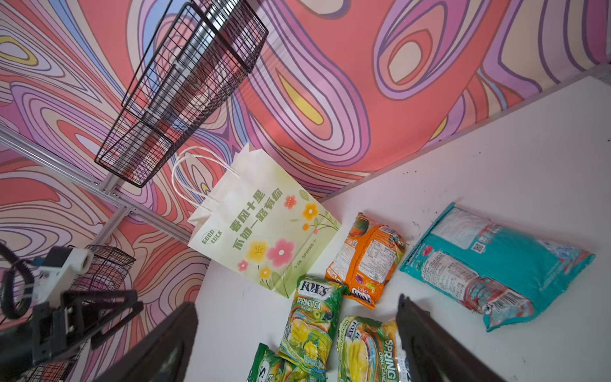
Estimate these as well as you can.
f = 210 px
If a tool sweeps the teal packet at column 503, row 271 rightward in the camera image, does the teal packet at column 503, row 271 get closer to the green packet at column 310, row 328?
Answer:
no
If this photo were flipped top-to-bottom, would the teal packet at column 503, row 271 be to the right or left of the green packet at column 310, row 328?
Answer:
right
If the teal packet at column 503, row 271 is ranked as more distant from the camera than the orange packet at column 368, row 258, is that ranking correct or wrong?
Answer:
wrong
